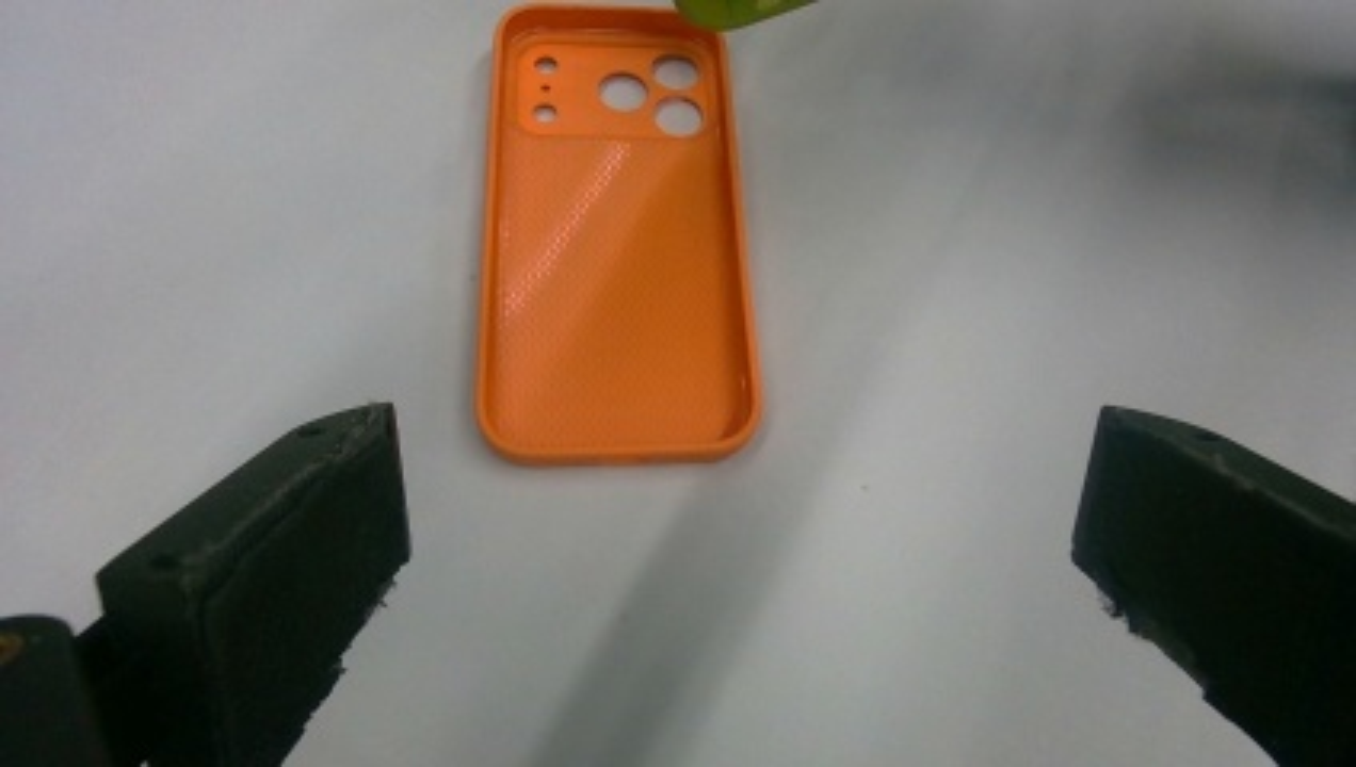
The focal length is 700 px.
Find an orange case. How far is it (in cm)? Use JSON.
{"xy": [618, 260], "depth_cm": 20.6}
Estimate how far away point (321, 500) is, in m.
0.070
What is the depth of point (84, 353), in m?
0.183
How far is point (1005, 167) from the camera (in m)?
0.237
